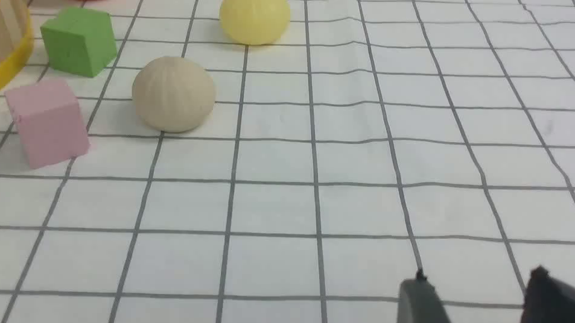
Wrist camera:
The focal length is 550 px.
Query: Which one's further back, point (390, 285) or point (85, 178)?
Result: point (85, 178)
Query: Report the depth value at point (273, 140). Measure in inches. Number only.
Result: 13.7
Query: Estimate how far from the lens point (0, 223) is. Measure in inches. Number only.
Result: 11.2
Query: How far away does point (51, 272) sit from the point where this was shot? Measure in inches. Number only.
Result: 10.3
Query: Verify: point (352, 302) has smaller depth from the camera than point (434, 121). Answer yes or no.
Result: yes
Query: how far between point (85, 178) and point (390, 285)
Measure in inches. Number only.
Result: 7.1
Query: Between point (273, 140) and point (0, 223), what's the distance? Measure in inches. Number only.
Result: 6.4
